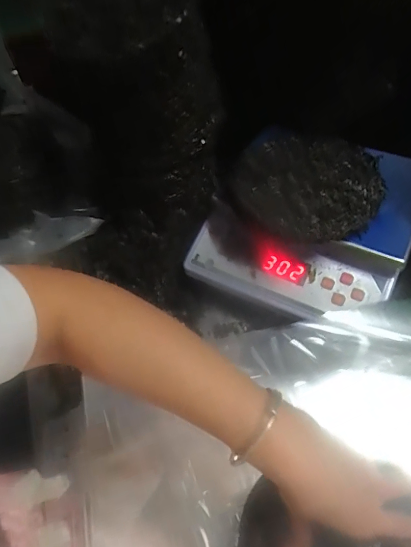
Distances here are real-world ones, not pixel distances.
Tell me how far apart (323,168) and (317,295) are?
0.597 ft

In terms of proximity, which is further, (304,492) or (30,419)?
(30,419)

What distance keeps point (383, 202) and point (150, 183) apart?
1.176ft

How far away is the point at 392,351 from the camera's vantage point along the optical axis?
0.49m

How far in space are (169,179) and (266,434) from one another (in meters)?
0.46

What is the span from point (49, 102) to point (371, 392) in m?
0.89

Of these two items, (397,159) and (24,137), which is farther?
(24,137)

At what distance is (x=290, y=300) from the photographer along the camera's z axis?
533 mm

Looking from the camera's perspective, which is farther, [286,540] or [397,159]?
[397,159]

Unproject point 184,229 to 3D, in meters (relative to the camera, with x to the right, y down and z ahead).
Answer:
(-0.036, -0.075, 0.667)

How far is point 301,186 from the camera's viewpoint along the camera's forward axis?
1.731ft

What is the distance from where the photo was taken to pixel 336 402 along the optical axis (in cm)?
49.4

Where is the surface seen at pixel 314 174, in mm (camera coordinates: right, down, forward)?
(154, -139, 548)

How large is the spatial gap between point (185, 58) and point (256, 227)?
9.42 inches

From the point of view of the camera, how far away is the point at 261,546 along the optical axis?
0.33m

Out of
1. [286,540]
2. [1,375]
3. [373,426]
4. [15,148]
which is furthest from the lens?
[15,148]

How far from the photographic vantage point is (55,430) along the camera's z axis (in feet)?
1.61

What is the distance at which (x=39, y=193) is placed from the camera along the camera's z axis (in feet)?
2.22

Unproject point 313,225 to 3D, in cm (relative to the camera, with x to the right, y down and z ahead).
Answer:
(13.8, -6.1, 49.5)

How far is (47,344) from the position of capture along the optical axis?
28.5 cm

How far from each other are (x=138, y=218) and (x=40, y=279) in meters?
0.39

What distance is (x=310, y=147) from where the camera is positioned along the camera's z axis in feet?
1.89

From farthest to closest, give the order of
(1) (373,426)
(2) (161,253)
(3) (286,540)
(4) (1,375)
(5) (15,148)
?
(5) (15,148) → (2) (161,253) → (1) (373,426) → (3) (286,540) → (4) (1,375)
